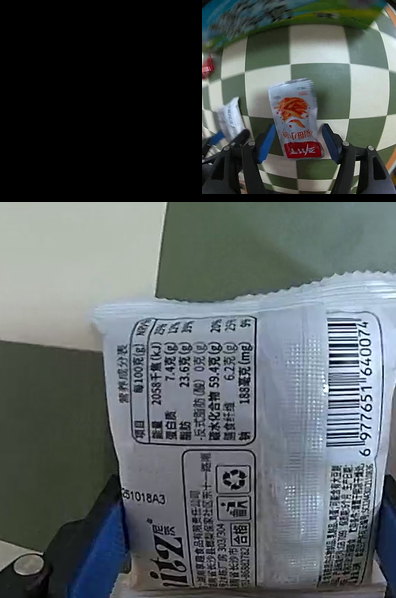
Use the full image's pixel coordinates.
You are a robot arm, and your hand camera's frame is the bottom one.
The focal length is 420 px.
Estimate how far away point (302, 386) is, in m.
0.093
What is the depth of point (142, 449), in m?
0.094
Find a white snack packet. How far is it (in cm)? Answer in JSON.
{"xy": [253, 426], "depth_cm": 9.4}
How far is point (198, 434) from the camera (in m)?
0.094
